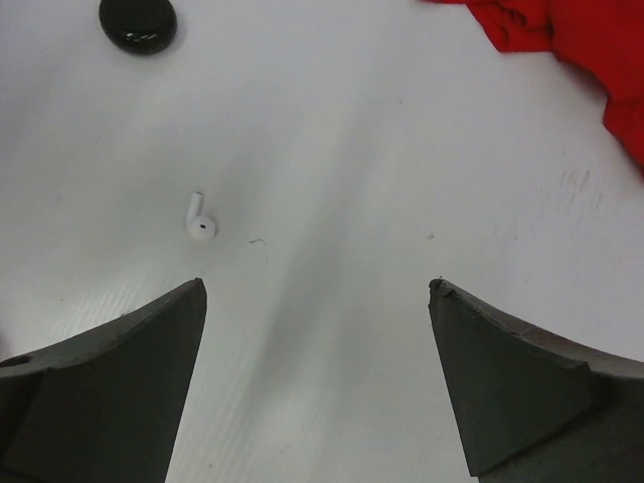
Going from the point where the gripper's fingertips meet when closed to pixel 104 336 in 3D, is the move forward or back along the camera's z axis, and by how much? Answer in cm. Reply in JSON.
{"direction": "back", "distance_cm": 6.0}

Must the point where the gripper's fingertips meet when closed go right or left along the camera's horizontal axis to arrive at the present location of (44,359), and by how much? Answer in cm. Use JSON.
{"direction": "left", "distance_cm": 5.2}

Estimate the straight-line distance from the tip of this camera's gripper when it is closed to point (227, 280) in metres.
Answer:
0.12

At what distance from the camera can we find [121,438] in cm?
8.6

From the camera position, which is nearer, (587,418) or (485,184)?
(587,418)

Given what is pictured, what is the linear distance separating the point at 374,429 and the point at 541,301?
0.16 m

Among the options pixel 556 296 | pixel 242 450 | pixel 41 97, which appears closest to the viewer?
pixel 242 450

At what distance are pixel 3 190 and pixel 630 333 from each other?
0.45 metres

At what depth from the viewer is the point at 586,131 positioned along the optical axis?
334 millimetres

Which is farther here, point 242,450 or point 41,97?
point 41,97

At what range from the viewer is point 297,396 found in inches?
9.61

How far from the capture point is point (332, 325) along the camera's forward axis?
25.8 centimetres

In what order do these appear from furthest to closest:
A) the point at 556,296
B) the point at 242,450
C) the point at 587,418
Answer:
1. the point at 556,296
2. the point at 242,450
3. the point at 587,418

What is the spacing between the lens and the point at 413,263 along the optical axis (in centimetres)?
27.8

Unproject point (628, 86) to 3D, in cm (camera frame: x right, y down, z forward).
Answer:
(24.5, -12.5, 31.0)

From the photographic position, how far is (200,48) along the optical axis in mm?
281

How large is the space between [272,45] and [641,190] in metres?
0.33

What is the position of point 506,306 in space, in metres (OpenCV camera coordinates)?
(0.135, 0.046, 0.285)

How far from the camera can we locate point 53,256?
0.23 m

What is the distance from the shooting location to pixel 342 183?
280 millimetres

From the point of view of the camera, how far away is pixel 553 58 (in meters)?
0.34

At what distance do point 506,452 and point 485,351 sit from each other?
0.075 ft

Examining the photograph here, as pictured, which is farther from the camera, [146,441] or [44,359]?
[146,441]

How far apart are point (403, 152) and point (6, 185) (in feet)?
0.86

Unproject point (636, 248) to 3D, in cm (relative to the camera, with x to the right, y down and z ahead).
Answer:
(25.8, 0.4, 31.8)

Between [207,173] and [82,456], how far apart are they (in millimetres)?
211

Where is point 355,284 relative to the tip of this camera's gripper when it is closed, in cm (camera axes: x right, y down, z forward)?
(2.5, 1.1, 11.7)
